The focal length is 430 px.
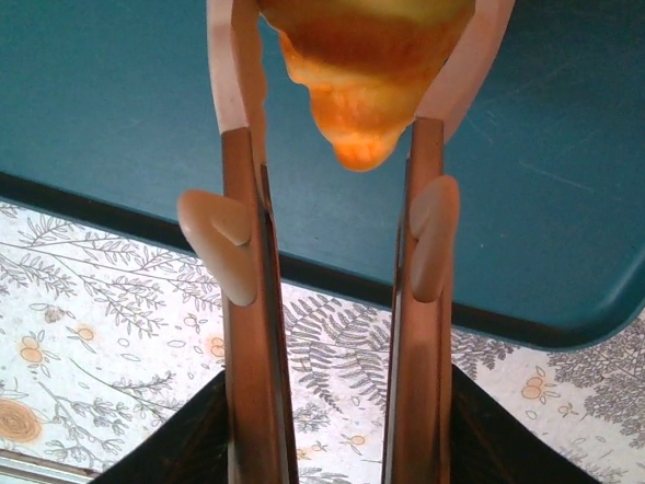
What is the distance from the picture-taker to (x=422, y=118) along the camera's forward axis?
8.7 centimetres

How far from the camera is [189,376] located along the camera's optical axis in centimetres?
25.4

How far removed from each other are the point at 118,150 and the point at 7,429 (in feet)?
0.741

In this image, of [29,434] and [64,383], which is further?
[29,434]

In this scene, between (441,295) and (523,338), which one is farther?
(523,338)

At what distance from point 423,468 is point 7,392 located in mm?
302

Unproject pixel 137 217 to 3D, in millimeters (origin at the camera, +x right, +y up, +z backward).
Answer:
(-89, 12, -205)

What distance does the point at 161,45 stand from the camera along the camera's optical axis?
173 millimetres

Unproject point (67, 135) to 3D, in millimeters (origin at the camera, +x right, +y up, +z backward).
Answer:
(-115, 48, -192)

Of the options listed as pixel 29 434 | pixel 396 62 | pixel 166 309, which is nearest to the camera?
pixel 396 62

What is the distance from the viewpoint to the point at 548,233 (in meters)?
0.194

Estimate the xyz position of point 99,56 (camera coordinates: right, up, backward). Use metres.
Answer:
(-0.092, 0.077, -0.176)

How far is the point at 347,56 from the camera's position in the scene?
122mm

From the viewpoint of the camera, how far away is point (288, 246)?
0.208m

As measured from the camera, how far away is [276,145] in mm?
186

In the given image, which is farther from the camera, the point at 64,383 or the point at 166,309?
the point at 64,383

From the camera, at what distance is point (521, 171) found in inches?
7.21

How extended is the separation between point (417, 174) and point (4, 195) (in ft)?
0.665

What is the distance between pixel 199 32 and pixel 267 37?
0.027 meters

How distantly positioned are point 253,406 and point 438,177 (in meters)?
0.052

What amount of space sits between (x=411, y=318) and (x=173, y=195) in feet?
0.514

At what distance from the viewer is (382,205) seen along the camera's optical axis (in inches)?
7.65

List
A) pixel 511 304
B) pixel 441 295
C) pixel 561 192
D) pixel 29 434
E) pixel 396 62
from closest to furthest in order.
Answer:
pixel 441 295, pixel 396 62, pixel 561 192, pixel 511 304, pixel 29 434
